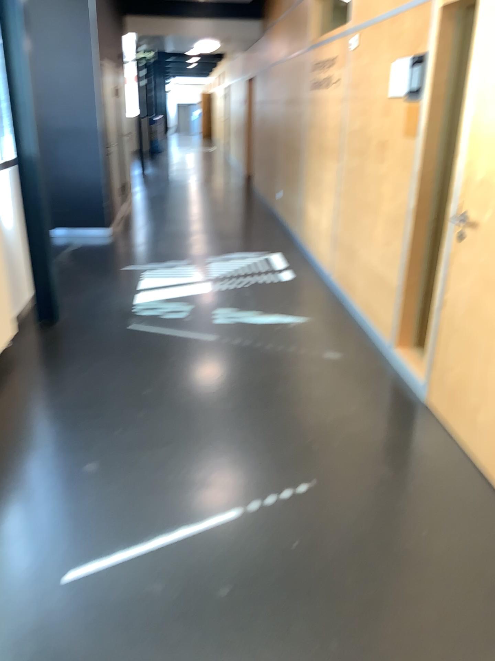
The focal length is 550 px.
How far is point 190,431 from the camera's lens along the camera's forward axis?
2730mm

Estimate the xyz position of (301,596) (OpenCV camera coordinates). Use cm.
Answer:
(18, 91, 183)

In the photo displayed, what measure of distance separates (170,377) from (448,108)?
2171mm

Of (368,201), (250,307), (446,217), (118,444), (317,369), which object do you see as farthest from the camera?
(250,307)

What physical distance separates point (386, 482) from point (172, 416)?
1.11m

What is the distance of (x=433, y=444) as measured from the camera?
2682 millimetres

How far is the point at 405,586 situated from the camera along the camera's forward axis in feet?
6.20

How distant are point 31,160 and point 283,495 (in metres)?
2.78

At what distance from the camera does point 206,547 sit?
79.4 inches

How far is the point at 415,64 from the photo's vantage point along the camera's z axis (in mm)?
3127

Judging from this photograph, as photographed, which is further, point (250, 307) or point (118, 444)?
point (250, 307)

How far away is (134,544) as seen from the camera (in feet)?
6.63

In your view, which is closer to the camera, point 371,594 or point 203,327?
point 371,594

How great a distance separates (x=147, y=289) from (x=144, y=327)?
916 mm

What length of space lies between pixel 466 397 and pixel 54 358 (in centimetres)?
237

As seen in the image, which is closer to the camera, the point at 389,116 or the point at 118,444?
the point at 118,444

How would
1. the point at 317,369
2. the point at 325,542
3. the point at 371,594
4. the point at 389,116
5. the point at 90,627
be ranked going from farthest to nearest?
1. the point at 389,116
2. the point at 317,369
3. the point at 325,542
4. the point at 371,594
5. the point at 90,627

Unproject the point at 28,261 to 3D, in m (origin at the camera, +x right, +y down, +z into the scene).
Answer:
(-1.48, -0.42, 3.74)

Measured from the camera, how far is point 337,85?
455cm

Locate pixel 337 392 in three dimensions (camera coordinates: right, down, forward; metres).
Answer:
(0.51, 0.39, 3.11)

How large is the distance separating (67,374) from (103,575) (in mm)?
1563

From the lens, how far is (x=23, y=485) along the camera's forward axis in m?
2.32

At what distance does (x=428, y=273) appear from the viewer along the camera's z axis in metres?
3.37
